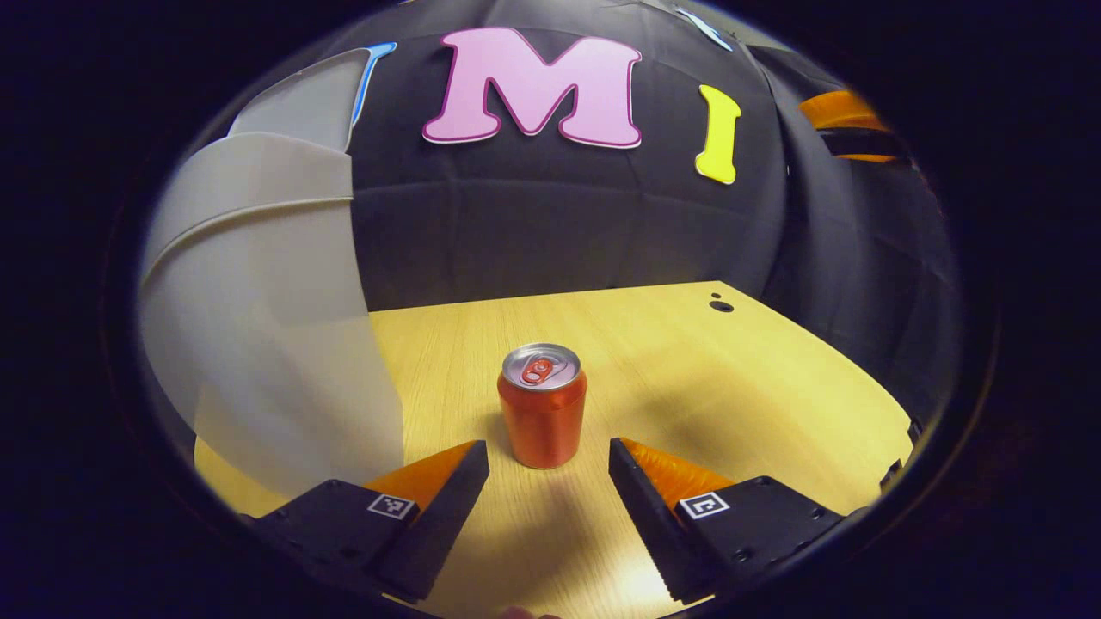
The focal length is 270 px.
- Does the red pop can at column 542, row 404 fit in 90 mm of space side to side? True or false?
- true
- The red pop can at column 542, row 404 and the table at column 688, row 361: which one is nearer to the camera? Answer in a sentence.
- Comparing the red pop can at column 542, row 404 and the table at column 688, row 361, the smaller distance from the camera belongs to the red pop can.
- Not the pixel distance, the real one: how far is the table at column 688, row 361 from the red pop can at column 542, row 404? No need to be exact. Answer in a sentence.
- The red pop can at column 542, row 404 lies at a distance from the table at column 688, row 361 of about 278 mm.
